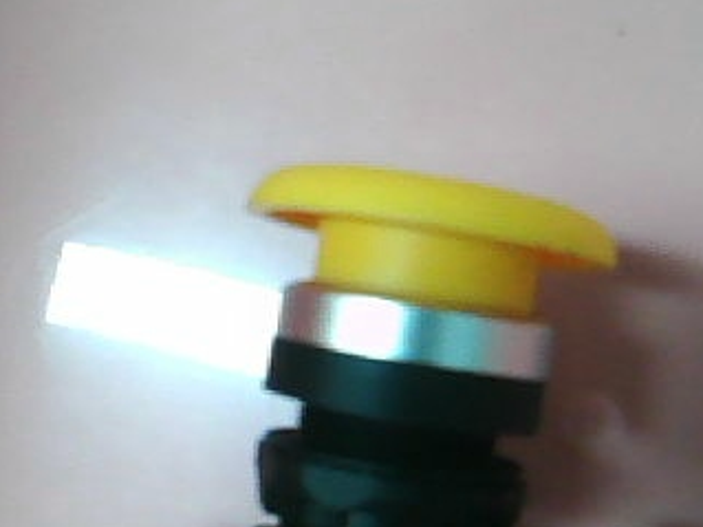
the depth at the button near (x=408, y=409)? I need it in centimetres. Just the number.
9.6
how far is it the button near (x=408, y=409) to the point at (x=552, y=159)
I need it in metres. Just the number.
0.056
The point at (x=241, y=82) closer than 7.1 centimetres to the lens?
No
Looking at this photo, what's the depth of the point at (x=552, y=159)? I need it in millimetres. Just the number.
141
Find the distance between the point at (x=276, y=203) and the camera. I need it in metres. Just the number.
0.105
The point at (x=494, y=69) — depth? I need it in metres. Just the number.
0.143
